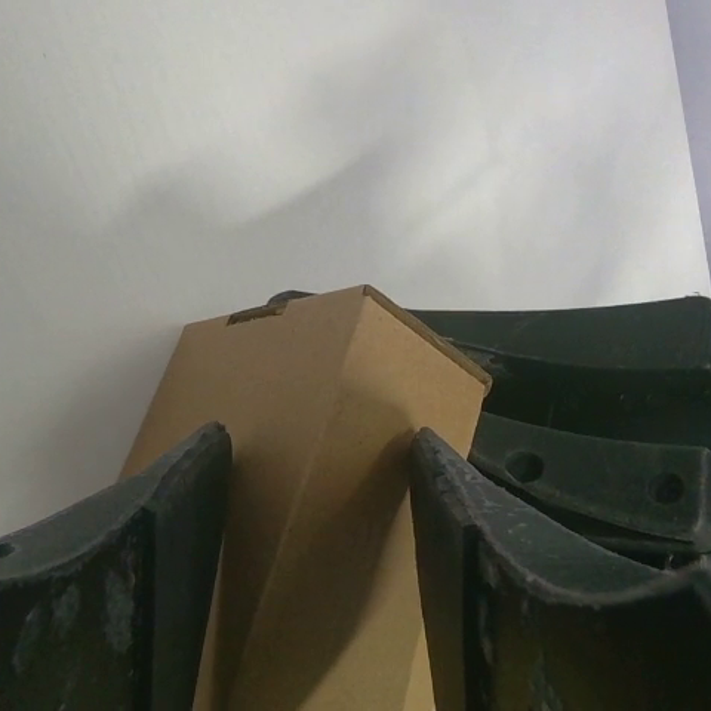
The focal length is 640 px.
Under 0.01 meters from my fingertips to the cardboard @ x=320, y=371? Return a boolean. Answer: false
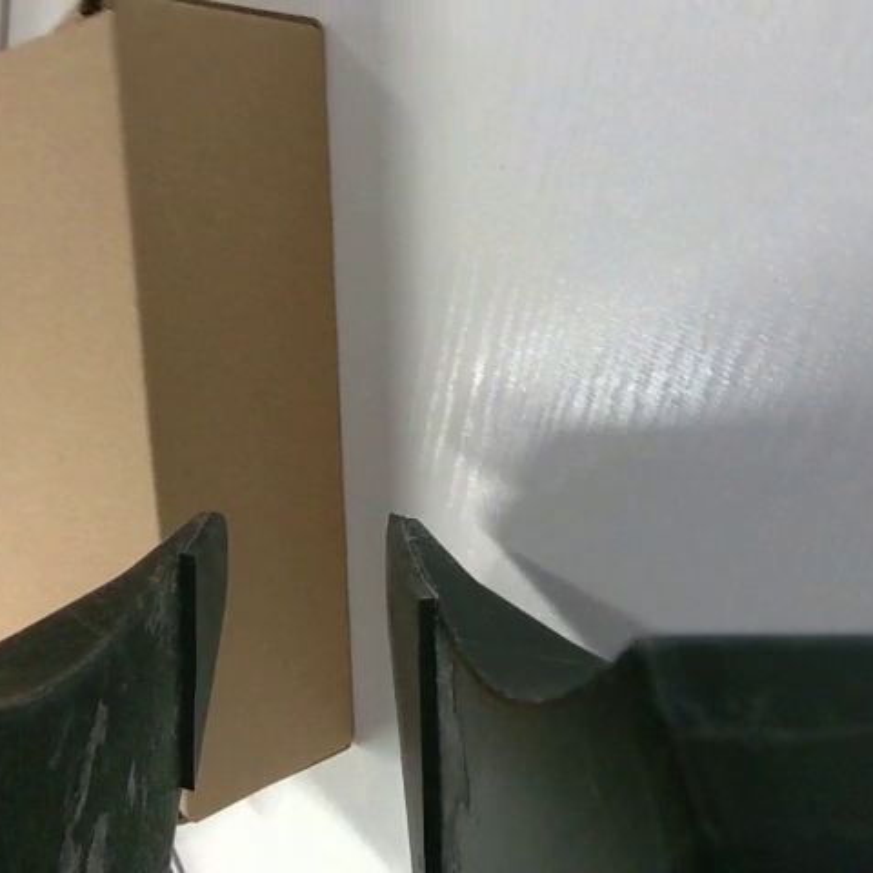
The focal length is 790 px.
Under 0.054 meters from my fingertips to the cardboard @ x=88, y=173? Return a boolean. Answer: false
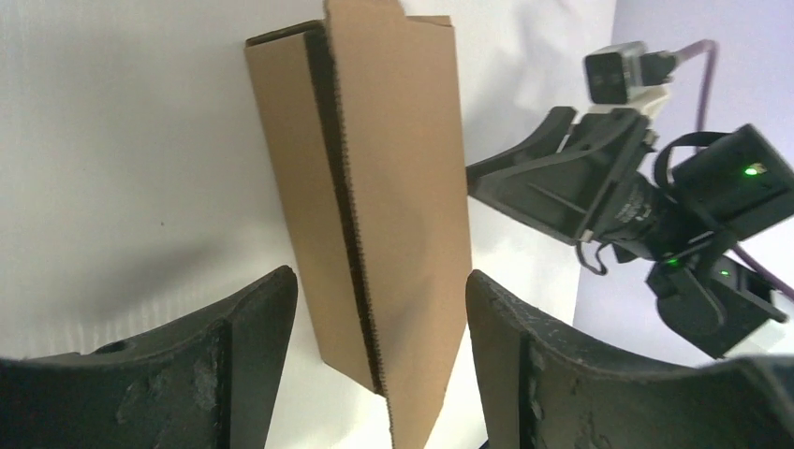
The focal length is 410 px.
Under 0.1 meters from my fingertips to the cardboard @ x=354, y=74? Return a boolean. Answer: true
